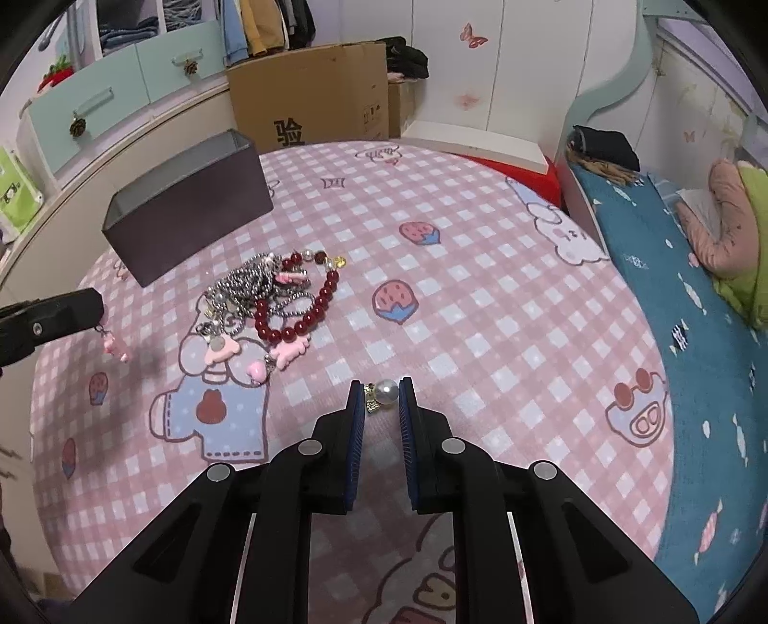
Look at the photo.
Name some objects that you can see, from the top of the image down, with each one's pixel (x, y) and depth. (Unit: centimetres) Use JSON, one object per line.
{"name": "brown cardboard box", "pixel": [334, 92], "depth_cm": 63.9}
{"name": "brown cardboard box", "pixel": [402, 95], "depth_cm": 94.7}
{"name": "gray open box", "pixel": [217, 186], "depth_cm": 19.3}
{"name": "pink charm", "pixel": [283, 278], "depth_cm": 17.4}
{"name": "silver bead necklace", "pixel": [233, 299], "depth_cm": 17.4}
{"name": "pink charm", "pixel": [230, 347], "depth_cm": 15.7}
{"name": "pink charm", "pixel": [284, 353], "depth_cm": 15.1}
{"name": "pink charm", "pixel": [256, 370], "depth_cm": 14.4}

